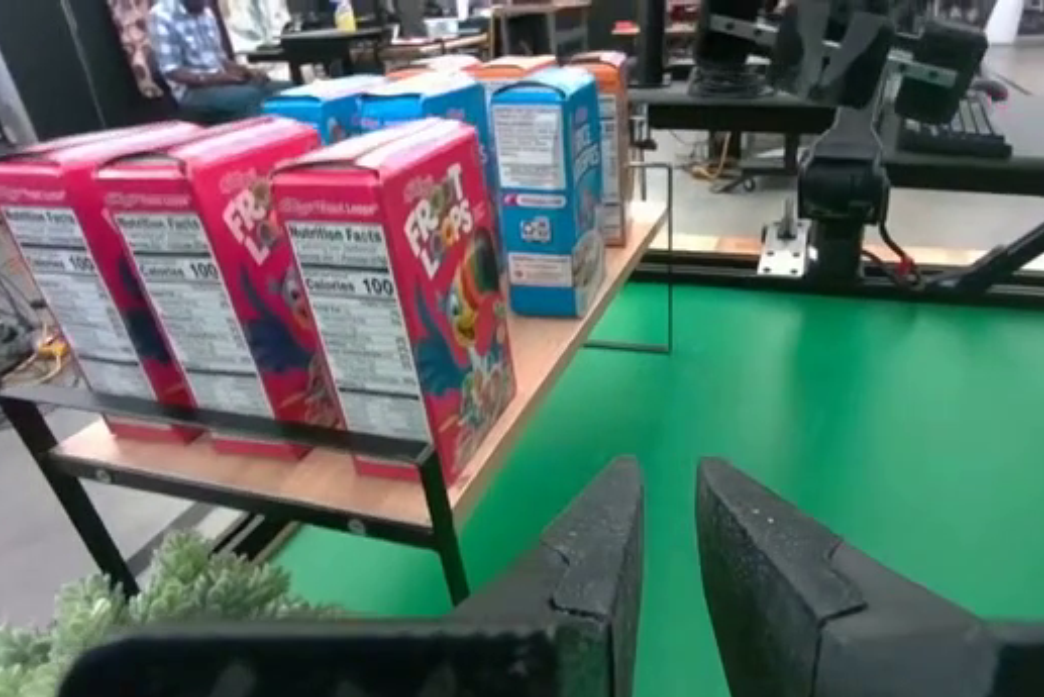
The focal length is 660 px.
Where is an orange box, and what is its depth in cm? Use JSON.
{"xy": [614, 122], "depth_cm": 43.0}
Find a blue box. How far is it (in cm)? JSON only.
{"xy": [544, 108], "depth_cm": 31.5}
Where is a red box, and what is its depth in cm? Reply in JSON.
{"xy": [41, 188], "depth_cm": 23.0}
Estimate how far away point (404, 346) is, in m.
0.220
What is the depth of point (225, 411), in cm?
26.1
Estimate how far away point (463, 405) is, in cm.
25.5
